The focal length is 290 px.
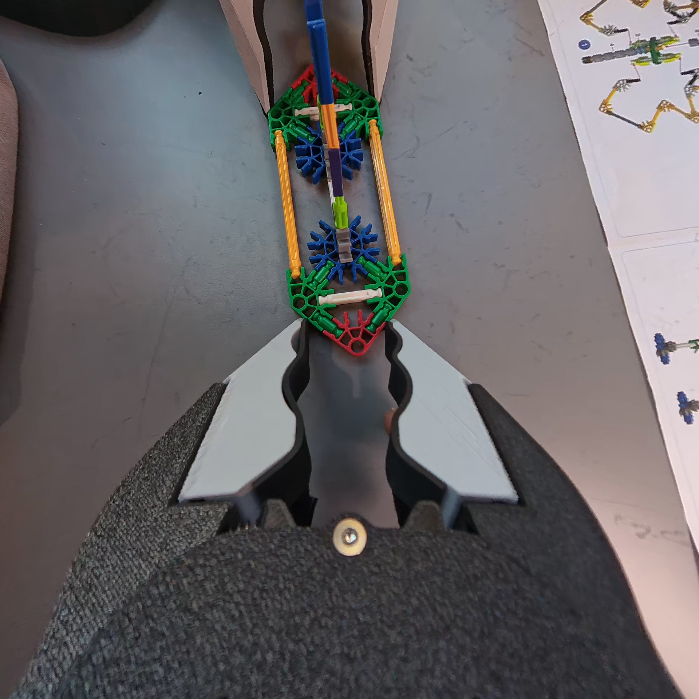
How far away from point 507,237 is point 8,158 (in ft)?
0.927

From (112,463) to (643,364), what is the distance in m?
0.276

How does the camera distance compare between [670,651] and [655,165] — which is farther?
[655,165]

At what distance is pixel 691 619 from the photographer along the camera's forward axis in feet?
0.444

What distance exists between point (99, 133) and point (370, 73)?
0.161 meters

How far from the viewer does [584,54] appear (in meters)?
0.178

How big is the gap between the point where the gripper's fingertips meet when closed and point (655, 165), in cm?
19.7

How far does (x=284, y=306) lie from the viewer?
6.22 inches

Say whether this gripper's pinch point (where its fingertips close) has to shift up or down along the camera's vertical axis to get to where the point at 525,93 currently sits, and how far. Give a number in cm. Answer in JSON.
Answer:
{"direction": "up", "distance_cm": 13.9}

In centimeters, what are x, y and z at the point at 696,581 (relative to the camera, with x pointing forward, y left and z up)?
(13.8, -16.3, -10.9)

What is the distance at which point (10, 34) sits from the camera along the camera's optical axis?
0.597ft

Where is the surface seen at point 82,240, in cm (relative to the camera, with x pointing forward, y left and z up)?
(16.3, 14.9, 6.1)

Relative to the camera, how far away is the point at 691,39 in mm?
177

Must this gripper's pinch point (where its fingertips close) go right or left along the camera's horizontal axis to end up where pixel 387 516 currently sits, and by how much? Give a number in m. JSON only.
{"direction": "right", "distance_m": 0.019}

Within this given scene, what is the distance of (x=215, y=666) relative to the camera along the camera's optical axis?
39 mm

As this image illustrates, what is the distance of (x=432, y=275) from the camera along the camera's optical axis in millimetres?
160

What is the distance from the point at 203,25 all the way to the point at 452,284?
0.223m

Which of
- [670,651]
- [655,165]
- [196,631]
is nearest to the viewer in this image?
[196,631]

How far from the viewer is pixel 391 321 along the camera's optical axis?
0.130m

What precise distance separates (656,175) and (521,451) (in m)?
0.204

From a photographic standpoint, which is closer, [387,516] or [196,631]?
[196,631]

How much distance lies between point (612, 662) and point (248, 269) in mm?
174

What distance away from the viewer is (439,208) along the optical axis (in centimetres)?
16.5

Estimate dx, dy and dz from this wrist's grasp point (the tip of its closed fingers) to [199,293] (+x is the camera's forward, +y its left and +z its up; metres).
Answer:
(0.006, 0.081, 0.016)

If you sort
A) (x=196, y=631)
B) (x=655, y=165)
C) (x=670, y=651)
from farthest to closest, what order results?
1. (x=655, y=165)
2. (x=670, y=651)
3. (x=196, y=631)

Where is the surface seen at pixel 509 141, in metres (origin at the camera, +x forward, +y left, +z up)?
(0.171, -0.093, 0.121)

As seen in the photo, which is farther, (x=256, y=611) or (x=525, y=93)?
(x=525, y=93)
